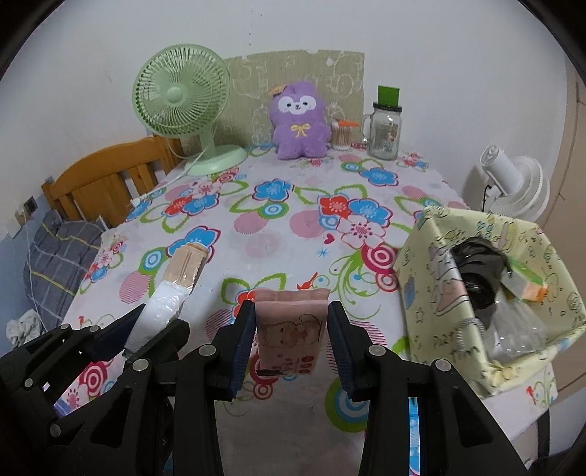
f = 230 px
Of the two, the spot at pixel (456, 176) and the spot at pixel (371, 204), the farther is the spot at pixel (456, 176).
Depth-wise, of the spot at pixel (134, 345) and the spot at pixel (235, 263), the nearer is the spot at pixel (134, 345).
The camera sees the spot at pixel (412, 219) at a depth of 31.6 cm.
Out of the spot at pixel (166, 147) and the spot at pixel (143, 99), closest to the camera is the spot at pixel (143, 99).
